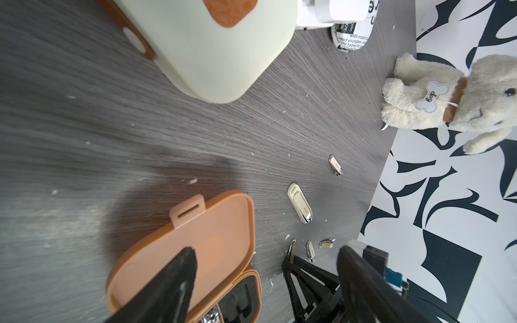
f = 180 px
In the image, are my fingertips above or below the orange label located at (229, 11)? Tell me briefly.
The fingertips appear below the orange label located at (229, 11) in the image.
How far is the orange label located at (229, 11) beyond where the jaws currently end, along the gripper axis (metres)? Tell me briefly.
0.060 m forward.
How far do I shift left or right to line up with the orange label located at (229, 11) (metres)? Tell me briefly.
0.019 m to the left, more or less.
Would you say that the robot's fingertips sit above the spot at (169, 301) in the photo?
Yes.
